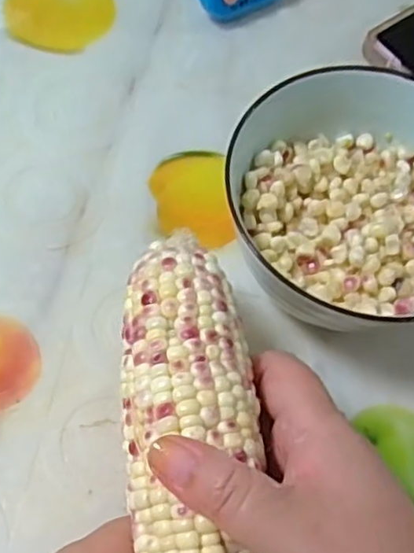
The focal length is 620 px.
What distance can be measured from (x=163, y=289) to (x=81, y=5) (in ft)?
0.773

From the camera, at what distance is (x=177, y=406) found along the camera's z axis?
0.700 ft

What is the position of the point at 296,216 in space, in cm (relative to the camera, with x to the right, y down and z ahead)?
(4.1, -2.5, 30.8)

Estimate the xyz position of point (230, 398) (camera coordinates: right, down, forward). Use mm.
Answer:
(8, 44, 219)

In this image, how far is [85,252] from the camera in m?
0.319

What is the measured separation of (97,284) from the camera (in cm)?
31.1

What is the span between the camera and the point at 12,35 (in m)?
0.381

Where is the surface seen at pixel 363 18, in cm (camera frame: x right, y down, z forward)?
(9.2, -15.1, 42.4)

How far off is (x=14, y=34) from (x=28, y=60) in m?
0.020

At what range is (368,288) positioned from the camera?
282 mm

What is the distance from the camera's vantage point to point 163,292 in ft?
0.784

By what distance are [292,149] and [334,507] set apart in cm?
18.6

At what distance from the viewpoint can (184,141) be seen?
0.360 meters

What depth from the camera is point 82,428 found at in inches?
10.79

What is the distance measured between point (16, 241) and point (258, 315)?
0.129m

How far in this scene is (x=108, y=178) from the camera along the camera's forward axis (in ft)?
1.125

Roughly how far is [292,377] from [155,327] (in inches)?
2.23

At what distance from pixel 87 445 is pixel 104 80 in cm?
21.2
